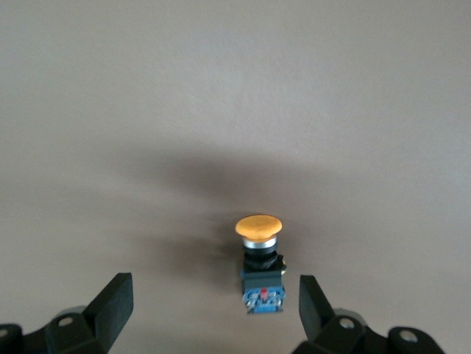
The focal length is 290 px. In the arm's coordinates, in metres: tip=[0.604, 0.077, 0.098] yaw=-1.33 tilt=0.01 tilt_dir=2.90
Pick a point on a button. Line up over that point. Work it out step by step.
Button: at (259, 260)
Going straight down, the gripper lands at: (225, 229)
Gap right in the image ~ 0.029 m
Gap up in the image ~ -0.020 m
Image right, in the arm's axes = (cos(yaw), sin(yaw)) = (cos(-1.33), sin(-1.33)) = (0.238, -0.971)
Image up, in the arm's axes = (-sin(yaw), cos(yaw)) = (0.971, 0.238)
Move = gap right * image right + gap up * image up = 0.029 * (0.238, -0.971) + (-0.020) * (0.971, 0.238) = (-0.013, -0.033) m
Target = tip + move = (0.604, 0.077) + (-0.013, -0.033) = (0.591, 0.044) m
Length of the move = sqrt((-0.013)**2 + (-0.033)**2) = 0.035 m
Lined up already (within 0.02 m)? 0.035 >= 0.02, so no
